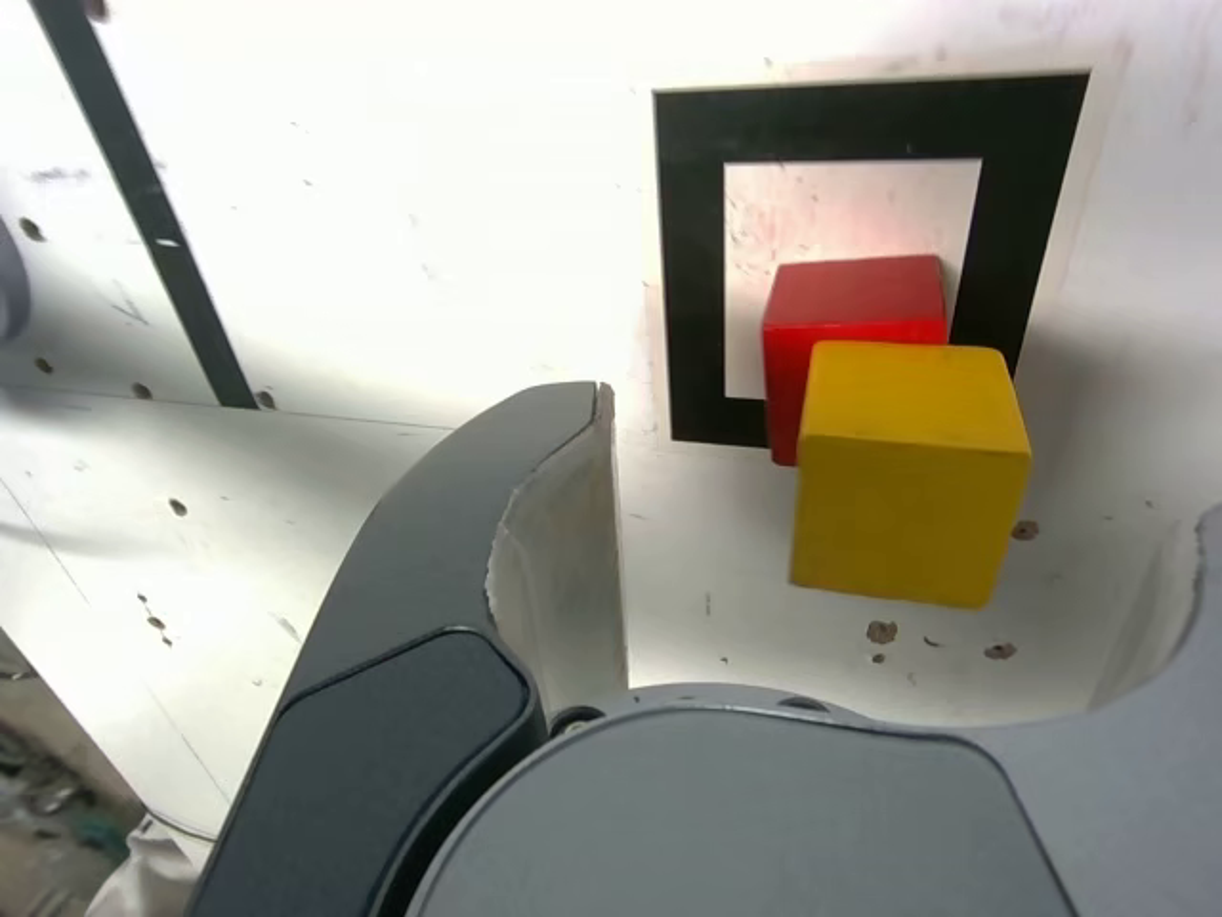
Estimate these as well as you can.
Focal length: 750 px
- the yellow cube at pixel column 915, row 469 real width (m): 0.040
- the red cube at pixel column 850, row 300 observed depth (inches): 7.0
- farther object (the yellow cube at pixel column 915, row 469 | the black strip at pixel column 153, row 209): black strip
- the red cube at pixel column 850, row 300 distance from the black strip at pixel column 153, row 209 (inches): 9.2
